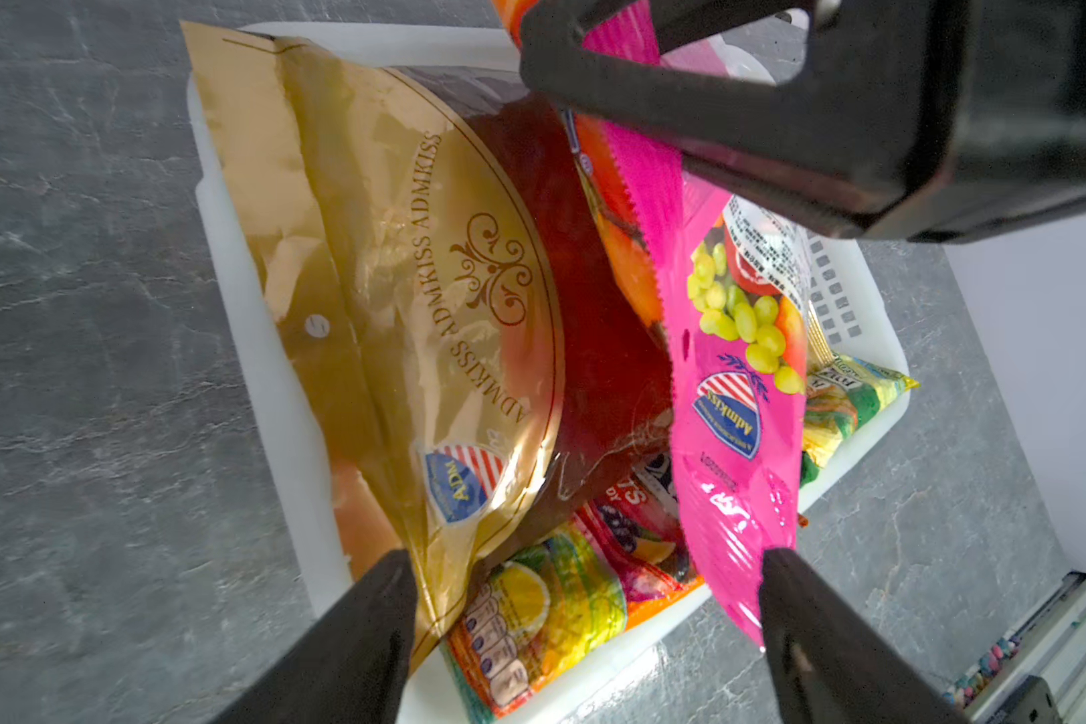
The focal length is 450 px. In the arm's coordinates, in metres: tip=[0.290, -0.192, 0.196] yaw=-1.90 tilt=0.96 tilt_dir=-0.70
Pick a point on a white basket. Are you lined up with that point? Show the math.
White basket: at (245, 311)
Spot straight below the gripper: (479, 550)
Offset right in the picture: about -0.084 m
Offset up in the picture: about 0.069 m
Picture right, in the arm's axes = (cos(yaw), sin(yaw)) = (cos(-1.90), sin(-1.90)) = (-0.323, -0.946)
Picture up, in the arm's axes = (-sin(yaw), cos(yaw)) = (0.946, -0.323)
Move = offset right * picture right + offset up * picture up = -0.084 * (-0.323, -0.946) + 0.069 * (0.946, -0.323) = (0.092, 0.057) m
Goal = tip + move = (0.290, -0.192) + (0.092, 0.057) = (0.382, -0.135) m
Length of the move = sqrt(0.092^2 + 0.057^2) = 0.108 m
Lined up (within 0.02 m)? 0.108 >= 0.02, so no
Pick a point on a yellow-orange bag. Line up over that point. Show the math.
Yellow-orange bag: at (547, 603)
Spot straight below the gripper: (479, 550)
Offset right in the picture: about 0.024 m
Offset up in the picture: about -0.016 m
Picture right, in the arm's axes = (cos(yaw), sin(yaw)) = (cos(-1.90), sin(-1.90)) = (-0.323, -0.946)
Picture up, in the arm's axes = (-sin(yaw), cos(yaw)) = (0.946, -0.323)
Move = offset right * picture right + offset up * picture up = 0.024 * (-0.323, -0.946) + (-0.016) * (0.946, -0.323) = (-0.023, -0.018) m
Goal = tip + move = (0.290, -0.192) + (-0.023, -0.018) = (0.267, -0.210) m
Length of the move = sqrt((-0.023)^2 + (-0.018)^2) = 0.029 m
Lined up to begin with (within 0.02 m)? 0.029 >= 0.02, so no
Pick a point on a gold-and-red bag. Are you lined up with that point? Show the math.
Gold-and-red bag: at (405, 283)
Spot straight below the gripper: (479, 550)
Offset right in the picture: about -0.038 m
Offset up in the picture: about 0.083 m
Picture right, in the arm's axes = (cos(yaw), sin(yaw)) = (cos(-1.90), sin(-1.90)) = (-0.323, -0.946)
Picture up, in the arm's axes = (-sin(yaw), cos(yaw)) = (0.946, -0.323)
Move = offset right * picture right + offset up * picture up = -0.038 * (-0.323, -0.946) + 0.083 * (0.946, -0.323) = (0.091, 0.009) m
Goal = tip + move = (0.290, -0.192) + (0.091, 0.009) = (0.381, -0.183) m
Length of the move = sqrt(0.091^2 + 0.009^2) = 0.091 m
Lined up (within 0.02 m)? 0.091 >= 0.02, so no
